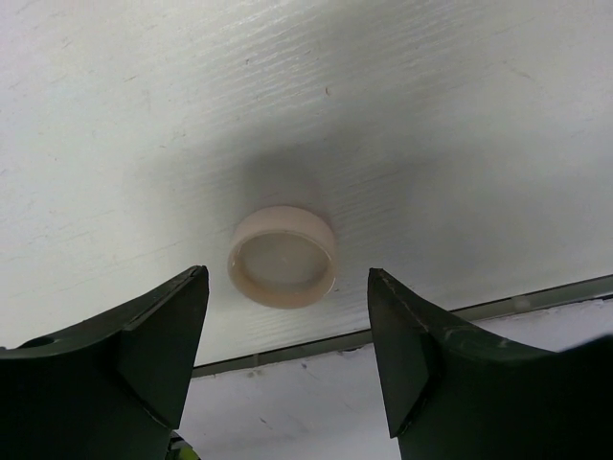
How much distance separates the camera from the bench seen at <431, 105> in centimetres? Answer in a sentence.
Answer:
The bench seen at <431, 105> sits about 13.7 cm away.
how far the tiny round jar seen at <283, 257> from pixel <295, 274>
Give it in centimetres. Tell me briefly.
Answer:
About 1.2 cm.
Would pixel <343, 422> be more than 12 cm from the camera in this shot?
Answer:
yep
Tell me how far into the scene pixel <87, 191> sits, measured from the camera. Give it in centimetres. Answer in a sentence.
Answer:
I'd say 16.7 cm.
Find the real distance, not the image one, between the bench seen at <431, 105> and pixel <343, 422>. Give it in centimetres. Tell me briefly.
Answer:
22.9 cm
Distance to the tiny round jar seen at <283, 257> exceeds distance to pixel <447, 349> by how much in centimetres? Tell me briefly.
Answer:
Roughly 11.3 cm farther from the camera.
